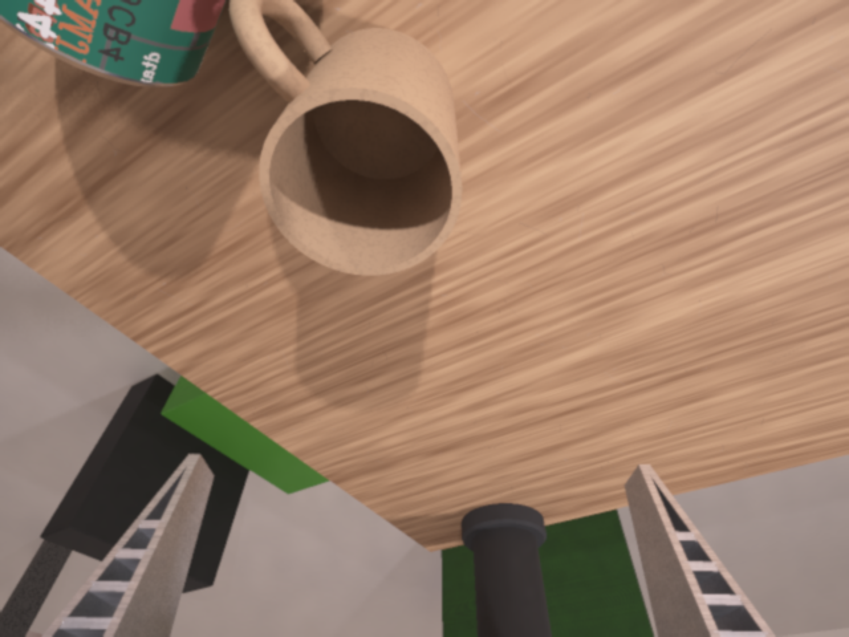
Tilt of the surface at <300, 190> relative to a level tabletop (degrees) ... 90 degrees
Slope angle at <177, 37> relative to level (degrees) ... 61 degrees
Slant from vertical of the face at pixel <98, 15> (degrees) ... 64 degrees
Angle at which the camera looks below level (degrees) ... 48 degrees
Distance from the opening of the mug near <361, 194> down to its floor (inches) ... 3.1 in
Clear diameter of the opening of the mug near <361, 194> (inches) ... 2.5 in
